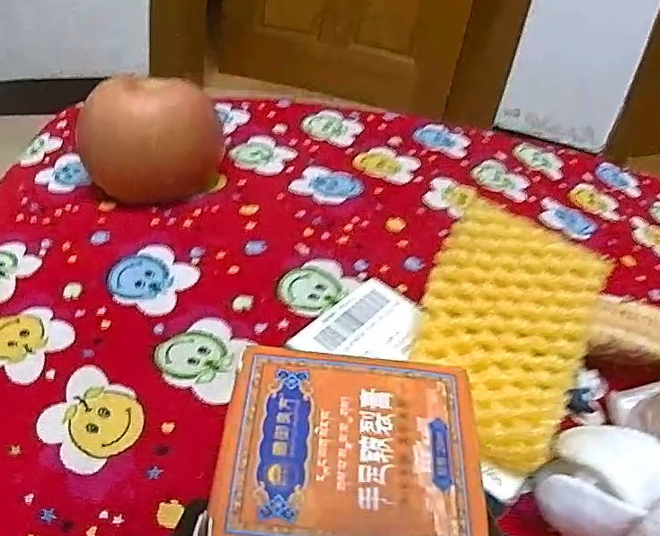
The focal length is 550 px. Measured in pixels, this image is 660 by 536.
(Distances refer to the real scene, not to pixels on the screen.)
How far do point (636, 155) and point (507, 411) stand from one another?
7.071 ft

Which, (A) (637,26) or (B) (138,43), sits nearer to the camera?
(A) (637,26)

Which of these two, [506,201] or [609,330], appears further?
[506,201]

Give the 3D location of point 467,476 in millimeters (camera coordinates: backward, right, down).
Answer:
(-92, 25, 37)

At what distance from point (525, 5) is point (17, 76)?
1.472 metres

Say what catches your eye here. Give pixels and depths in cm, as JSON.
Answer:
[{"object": "red smiley tablecloth", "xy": [38, 496], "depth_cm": 14.5}, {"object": "apple", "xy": [152, 136], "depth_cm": 24.7}, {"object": "orange cardboard box", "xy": [347, 469], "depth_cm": 9.1}]

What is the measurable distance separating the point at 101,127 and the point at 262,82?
1657 millimetres

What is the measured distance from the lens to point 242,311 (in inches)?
8.61

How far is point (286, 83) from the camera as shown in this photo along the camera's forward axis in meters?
1.785

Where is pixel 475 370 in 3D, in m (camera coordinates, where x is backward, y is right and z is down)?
(-0.163, 0.045, 0.031)

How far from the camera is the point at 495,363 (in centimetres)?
16.3

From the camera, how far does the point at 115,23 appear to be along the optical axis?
1371 millimetres

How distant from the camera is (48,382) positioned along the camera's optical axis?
17.8 centimetres

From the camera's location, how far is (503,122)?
1503mm

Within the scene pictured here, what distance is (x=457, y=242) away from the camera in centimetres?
18.5

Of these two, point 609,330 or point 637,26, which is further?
point 637,26

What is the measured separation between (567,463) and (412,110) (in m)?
1.671

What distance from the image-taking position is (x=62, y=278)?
0.220 meters
